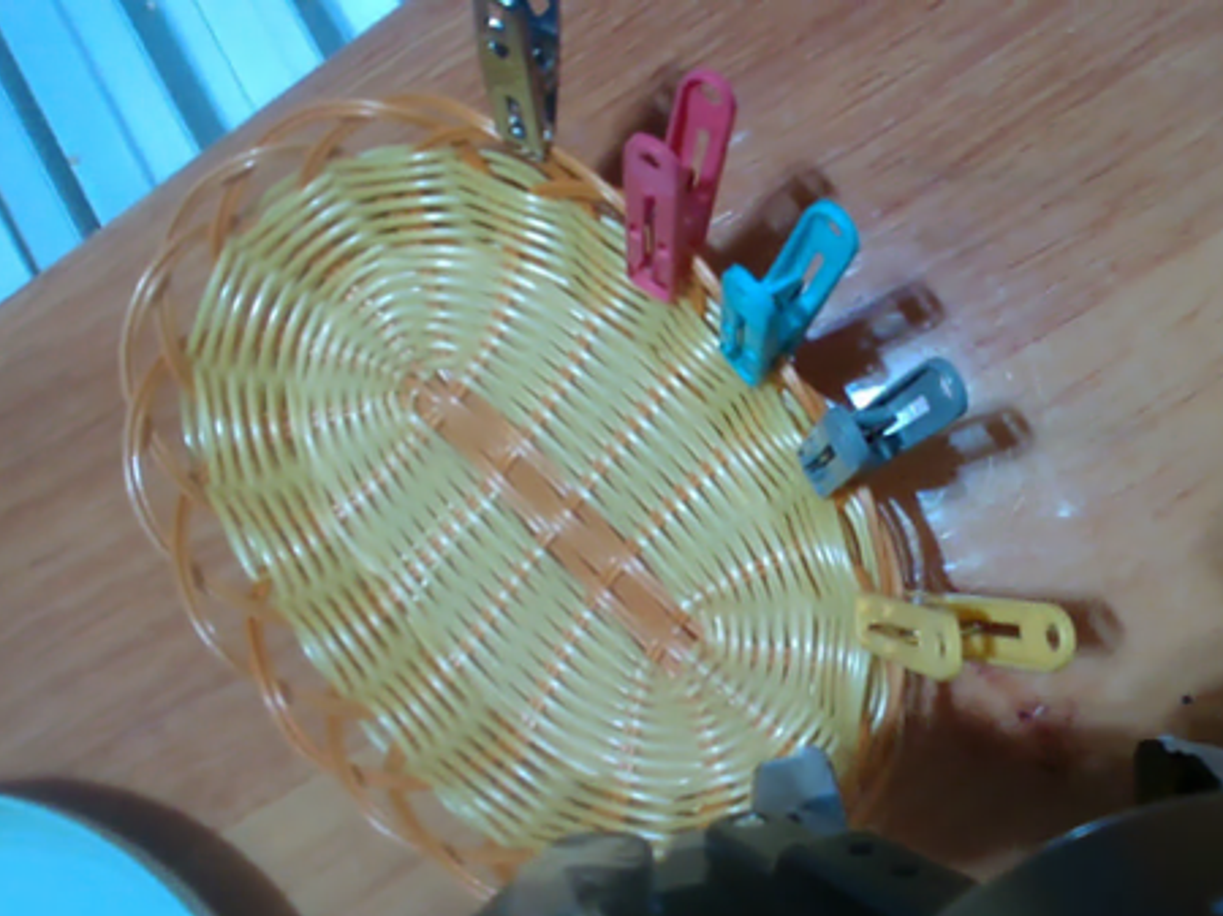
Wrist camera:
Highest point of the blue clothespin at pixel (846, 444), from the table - 8.4 cm
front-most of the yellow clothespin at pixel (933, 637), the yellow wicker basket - the yellow clothespin
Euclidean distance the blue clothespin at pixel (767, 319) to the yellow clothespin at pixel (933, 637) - 6.6 cm
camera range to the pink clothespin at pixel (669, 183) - 23.8 cm
